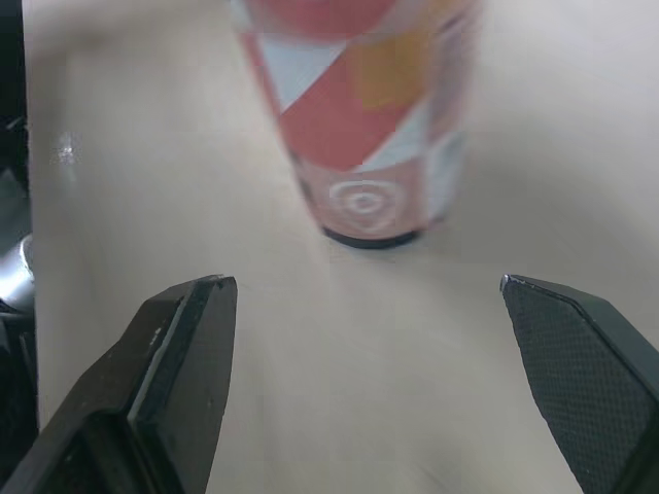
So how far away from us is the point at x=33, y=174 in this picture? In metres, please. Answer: 0.201 metres or so.
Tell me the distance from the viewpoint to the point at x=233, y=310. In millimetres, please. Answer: Depth: 89 millimetres.
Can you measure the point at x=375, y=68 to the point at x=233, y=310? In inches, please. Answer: About 2.5 inches.
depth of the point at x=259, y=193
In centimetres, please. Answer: The depth is 17.2 centimetres.
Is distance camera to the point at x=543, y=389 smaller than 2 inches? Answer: Nope
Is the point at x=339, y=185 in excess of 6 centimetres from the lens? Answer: Yep
